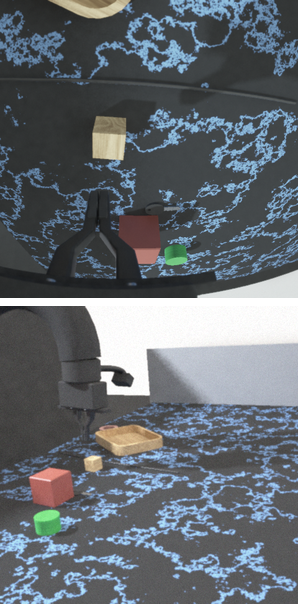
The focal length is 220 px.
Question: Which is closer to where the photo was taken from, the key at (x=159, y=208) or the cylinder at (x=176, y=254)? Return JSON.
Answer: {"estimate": "key"}

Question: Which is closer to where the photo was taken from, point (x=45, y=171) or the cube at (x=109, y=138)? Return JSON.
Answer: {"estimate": "cube at (x=109, y=138)"}

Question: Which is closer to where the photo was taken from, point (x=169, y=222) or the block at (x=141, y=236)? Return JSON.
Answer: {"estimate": "block at (x=141, y=236)"}

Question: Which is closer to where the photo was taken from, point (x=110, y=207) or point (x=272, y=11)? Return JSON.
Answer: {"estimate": "point (x=272, y=11)"}

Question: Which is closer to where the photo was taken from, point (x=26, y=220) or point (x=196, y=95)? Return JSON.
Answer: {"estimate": "point (x=196, y=95)"}

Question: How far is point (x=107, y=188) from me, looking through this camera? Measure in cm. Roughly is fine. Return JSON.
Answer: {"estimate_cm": 23}

